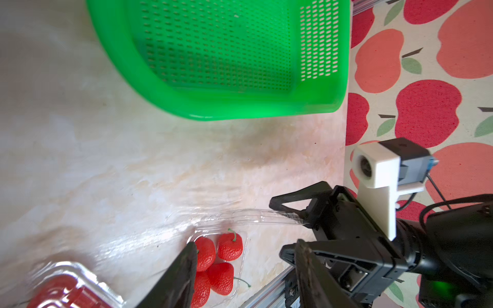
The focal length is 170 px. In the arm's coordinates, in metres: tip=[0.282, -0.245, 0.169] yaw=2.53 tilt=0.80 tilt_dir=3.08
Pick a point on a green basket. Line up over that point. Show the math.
Green basket: pixel (240, 113)
Going straight down, the gripper lands at: (160, 187)
Gap right in the image: about 0.046 m
Gap up in the image: about 0.079 m
Image right, in the arm's axes = (cos(yaw), sin(yaw)) = (cos(2.53), sin(2.53)) = (-0.819, 0.574)
Image up, in the arm's axes = (-sin(yaw), cos(yaw)) = (-0.574, -0.819)
Move = gap right * image right + gap up * image up = 0.046 * (-0.819, 0.574) + 0.079 * (-0.574, -0.819) = (-0.083, -0.038) m
Target = tip + move = (0.282, -0.245) + (-0.083, -0.038) = (0.199, -0.283) m
Distance to move = sqrt((-0.083)^2 + (-0.038)^2) = 0.091 m
Lined up before moving (within 0.02 m)? 0.091 >= 0.02, so no
